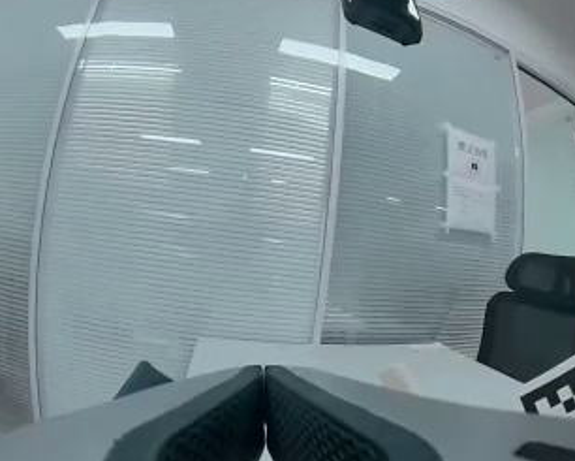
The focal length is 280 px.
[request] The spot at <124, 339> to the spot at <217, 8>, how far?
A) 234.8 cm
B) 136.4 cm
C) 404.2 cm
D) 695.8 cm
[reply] B
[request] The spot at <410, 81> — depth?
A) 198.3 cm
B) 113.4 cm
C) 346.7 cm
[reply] B
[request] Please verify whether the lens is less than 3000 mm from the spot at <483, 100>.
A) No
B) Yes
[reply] B
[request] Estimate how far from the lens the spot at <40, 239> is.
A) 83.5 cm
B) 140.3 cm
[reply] A
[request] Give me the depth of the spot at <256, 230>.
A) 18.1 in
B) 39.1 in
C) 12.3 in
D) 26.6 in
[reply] B
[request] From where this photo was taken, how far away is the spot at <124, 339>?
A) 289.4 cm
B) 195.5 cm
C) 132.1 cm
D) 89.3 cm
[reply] D
